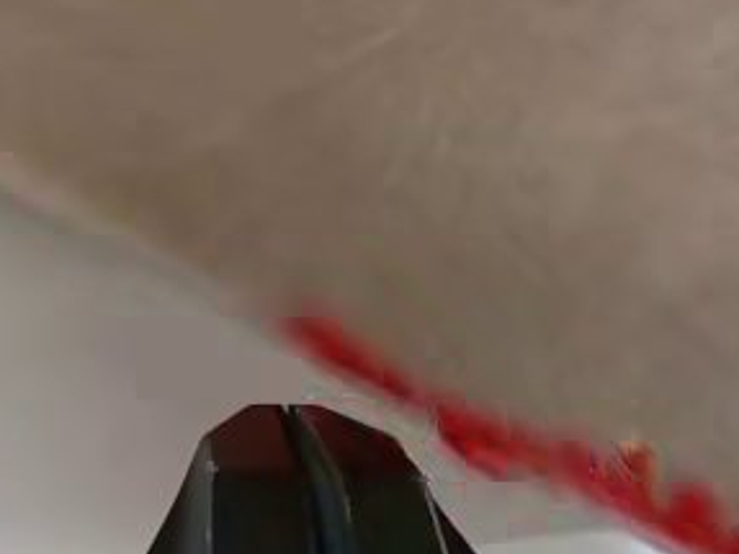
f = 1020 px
the spot at x=436, y=295 depth (from camera): 8 cm
the spot at x=279, y=552 distance from lens: 7 cm
estimated depth of the spot at x=485, y=109: 7 cm
depth to the spot at x=570, y=191: 8 cm
the spot at x=570, y=191 ↔ the spot at x=279, y=552 distance: 3 cm
